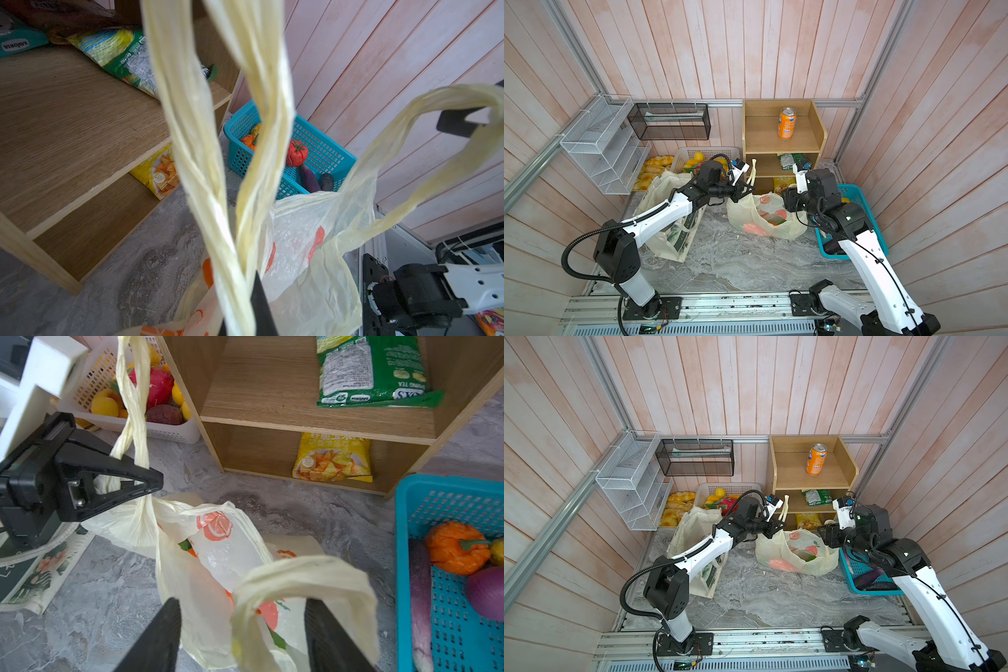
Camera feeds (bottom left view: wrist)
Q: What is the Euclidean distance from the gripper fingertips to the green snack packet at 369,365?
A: 304mm.
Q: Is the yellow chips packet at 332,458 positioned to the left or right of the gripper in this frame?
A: Right.
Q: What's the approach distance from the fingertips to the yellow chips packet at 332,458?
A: 331mm.
